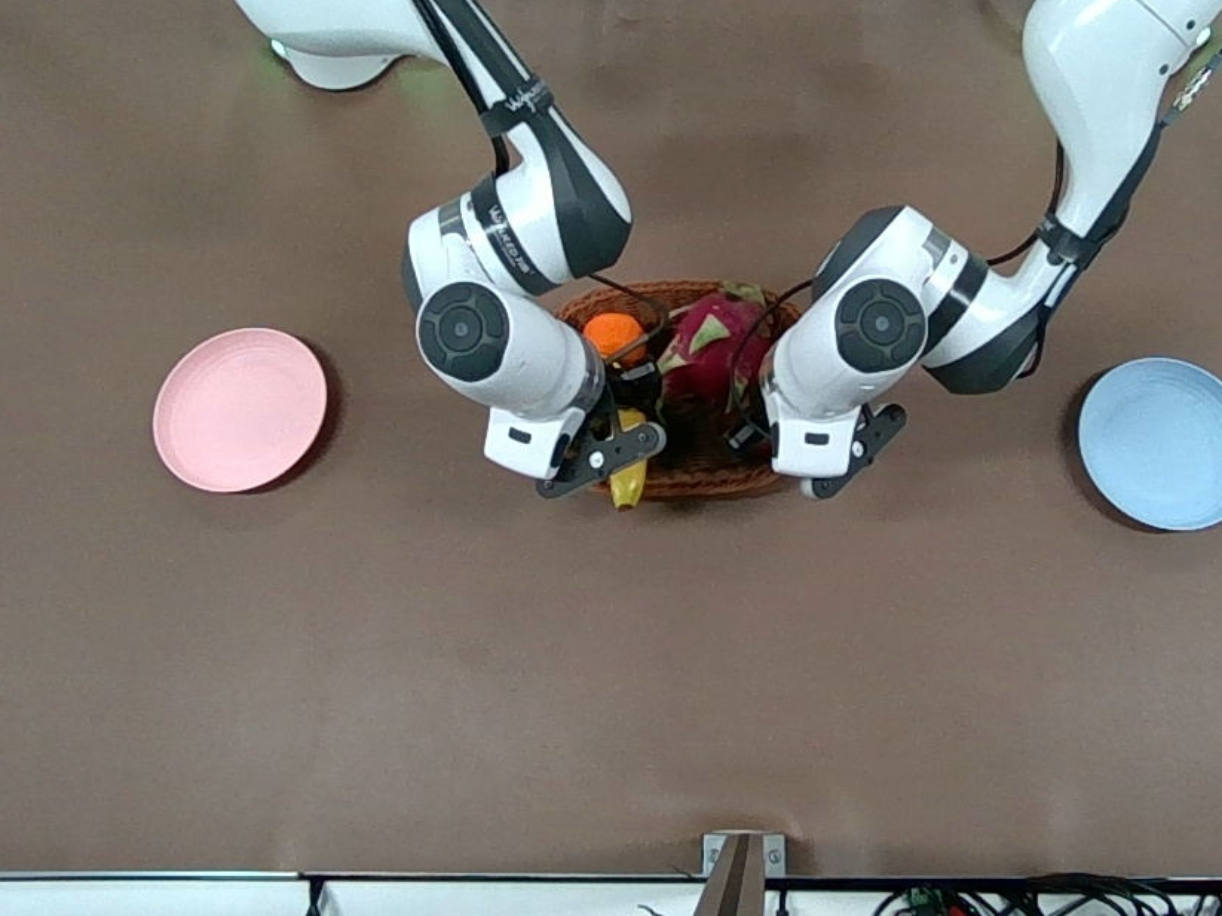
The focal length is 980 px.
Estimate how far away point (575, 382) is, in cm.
78.7
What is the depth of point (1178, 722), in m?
0.999
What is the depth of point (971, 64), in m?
1.289
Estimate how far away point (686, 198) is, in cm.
122.5
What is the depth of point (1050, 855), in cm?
95.6
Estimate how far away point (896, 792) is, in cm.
98.0
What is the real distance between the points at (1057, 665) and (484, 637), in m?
0.604
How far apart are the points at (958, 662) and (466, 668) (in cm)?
51.6
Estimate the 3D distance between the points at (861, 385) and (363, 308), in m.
0.718
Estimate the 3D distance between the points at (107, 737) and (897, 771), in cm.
81.1
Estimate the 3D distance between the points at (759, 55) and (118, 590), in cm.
98.8
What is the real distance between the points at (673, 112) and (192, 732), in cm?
89.1
